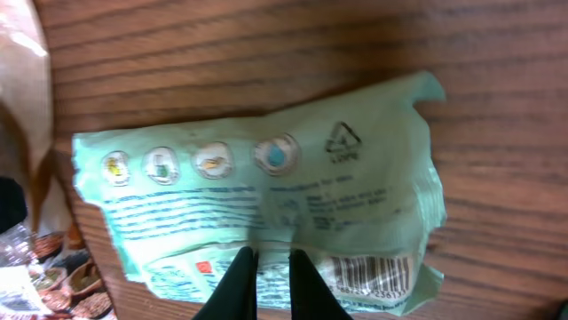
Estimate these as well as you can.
Query: How much distance lies between the mint-green packet located at 265,178 and the barcode located at 377,272, point to point? In inches, please.
Result: roughly 1.8 inches
Query: distance from camera to the spot at 330,220? In inches, please.
Result: roughly 3.5 inches
Query: Say the depth of the mint-green packet located at 265,178. In inches, please.
Result: roughly 3.4 inches
Query: What depth would a depth sensor at the camera report for the barcode located at 377,272? In inches, please.
Result: roughly 3.5 inches
Query: How far is the spot at 48,53 from me, looking through this camera? In inches, please.
Result: roughly 4.5 inches
Query: How much depth separates the spot at 411,137 from the spot at 109,257? In inches, please.
Result: roughly 2.9 inches
Query: What depth would a depth sensor at the camera report for the spot at 294,34? In inches, please.
Result: roughly 3.5 inches
Query: Which is the more faraway one, the spot at 529,56 or the spot at 55,301?
Result: the spot at 55,301
